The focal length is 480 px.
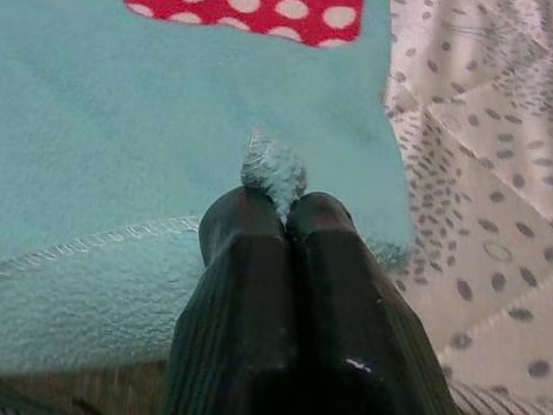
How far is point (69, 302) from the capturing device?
0.429 ft

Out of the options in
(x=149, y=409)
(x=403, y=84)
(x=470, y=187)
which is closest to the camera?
(x=149, y=409)

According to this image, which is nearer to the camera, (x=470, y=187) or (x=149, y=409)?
(x=149, y=409)

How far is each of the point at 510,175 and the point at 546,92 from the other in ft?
0.23

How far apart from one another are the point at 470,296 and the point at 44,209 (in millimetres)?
161

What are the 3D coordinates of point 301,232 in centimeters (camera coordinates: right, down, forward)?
(0.4, 0.4, 8.0)

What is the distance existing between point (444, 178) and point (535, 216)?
41 millimetres

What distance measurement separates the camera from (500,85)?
0.26m

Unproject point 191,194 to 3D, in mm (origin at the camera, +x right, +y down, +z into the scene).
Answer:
(-32, -5, 179)

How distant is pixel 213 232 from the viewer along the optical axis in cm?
8.6

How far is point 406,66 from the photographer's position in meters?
0.26

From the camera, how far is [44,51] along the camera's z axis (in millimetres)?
226

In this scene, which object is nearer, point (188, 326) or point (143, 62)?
point (188, 326)

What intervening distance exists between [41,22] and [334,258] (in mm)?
238

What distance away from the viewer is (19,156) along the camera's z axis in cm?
18.2

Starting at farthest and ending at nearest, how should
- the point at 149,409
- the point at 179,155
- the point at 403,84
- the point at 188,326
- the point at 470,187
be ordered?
the point at 403,84
the point at 470,187
the point at 179,155
the point at 149,409
the point at 188,326

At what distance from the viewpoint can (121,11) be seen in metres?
0.25

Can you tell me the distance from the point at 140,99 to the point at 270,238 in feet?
0.53

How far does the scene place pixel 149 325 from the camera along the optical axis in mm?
116

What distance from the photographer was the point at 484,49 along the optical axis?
0.28m

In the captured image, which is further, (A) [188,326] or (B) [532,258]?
(B) [532,258]

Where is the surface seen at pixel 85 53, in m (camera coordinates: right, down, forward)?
(-0.095, -0.076, 0.228)
